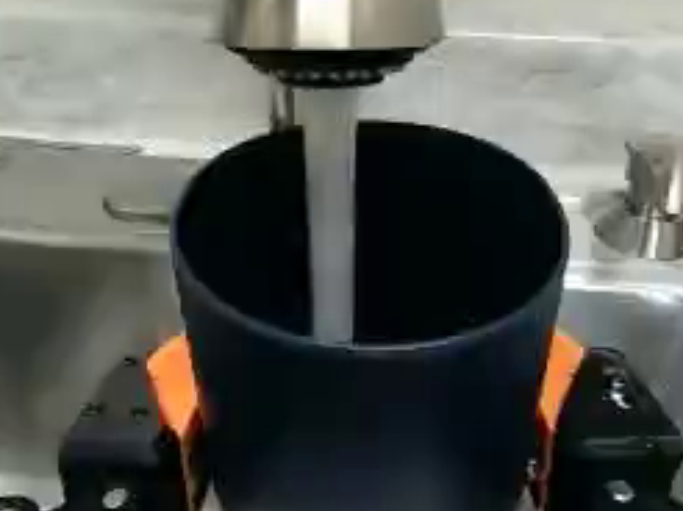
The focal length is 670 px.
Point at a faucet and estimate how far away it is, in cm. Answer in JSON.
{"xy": [642, 220], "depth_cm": 36.7}
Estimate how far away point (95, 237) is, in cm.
38.5
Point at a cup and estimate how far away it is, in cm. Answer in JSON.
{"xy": [451, 237], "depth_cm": 15.3}
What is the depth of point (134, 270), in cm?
38.5
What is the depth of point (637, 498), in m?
0.126
